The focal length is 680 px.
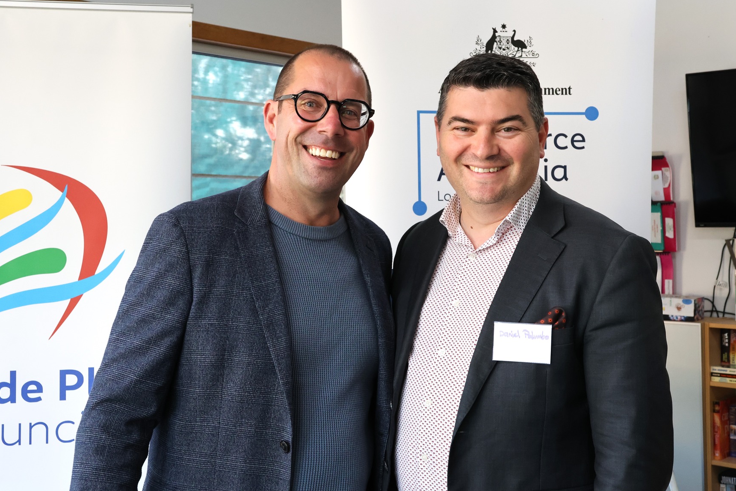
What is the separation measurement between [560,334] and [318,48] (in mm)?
903

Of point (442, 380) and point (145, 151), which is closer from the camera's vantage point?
point (442, 380)

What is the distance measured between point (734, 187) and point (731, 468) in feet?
5.81

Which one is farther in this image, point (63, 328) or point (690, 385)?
point (690, 385)

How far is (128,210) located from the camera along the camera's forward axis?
257 centimetres

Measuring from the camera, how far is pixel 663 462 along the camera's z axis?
1423 millimetres

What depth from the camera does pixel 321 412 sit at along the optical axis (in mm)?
1537

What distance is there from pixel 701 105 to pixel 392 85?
2823mm

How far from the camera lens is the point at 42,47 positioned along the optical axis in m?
2.51

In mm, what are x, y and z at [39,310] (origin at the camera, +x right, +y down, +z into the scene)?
(-1181, 233, 2460)

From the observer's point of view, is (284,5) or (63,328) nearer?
(63,328)

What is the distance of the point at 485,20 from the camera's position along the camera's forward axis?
2.58 metres

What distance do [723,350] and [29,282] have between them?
12.9ft

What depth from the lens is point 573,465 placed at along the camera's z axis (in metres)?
1.46

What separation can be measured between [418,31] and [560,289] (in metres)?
1.42

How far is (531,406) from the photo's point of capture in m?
1.44

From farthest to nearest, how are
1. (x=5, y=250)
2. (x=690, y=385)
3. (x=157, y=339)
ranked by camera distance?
(x=690, y=385) > (x=5, y=250) > (x=157, y=339)

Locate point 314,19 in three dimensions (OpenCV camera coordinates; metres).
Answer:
(-0.35, -1.50, 4.51)

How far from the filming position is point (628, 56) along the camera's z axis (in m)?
2.61

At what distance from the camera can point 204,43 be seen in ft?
13.5

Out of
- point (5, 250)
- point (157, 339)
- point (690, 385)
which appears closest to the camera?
point (157, 339)

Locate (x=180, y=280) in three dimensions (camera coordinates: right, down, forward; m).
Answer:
(-0.40, 0.07, 1.45)

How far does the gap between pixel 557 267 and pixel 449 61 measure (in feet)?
4.32
